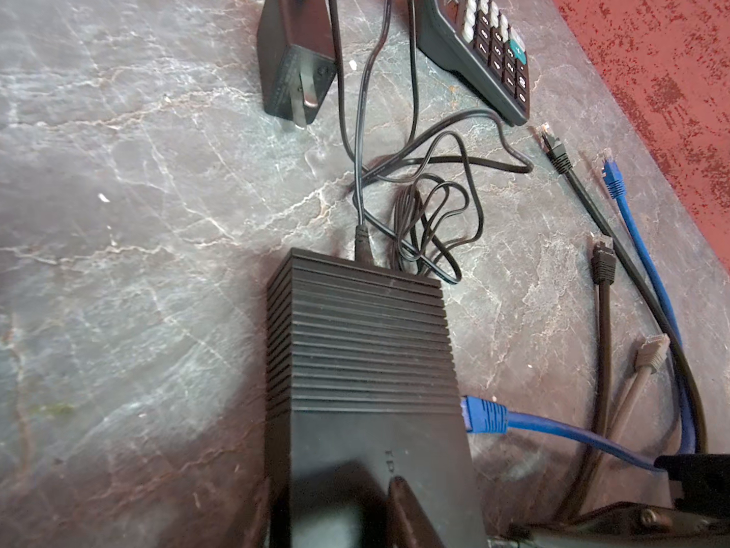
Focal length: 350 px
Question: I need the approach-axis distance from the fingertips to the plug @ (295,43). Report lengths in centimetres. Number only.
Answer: 11.3

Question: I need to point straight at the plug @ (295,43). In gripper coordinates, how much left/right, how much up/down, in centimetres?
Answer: left 1.2, up 11.4

